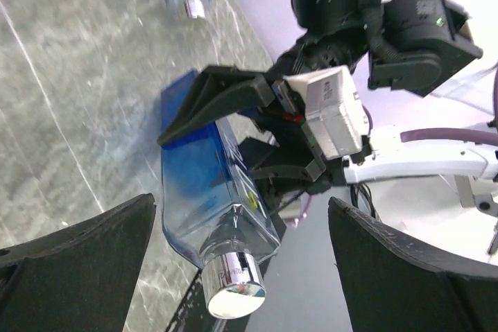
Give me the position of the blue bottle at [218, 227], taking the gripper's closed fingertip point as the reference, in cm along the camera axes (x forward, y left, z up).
(2.6, 1.4, -1.8)
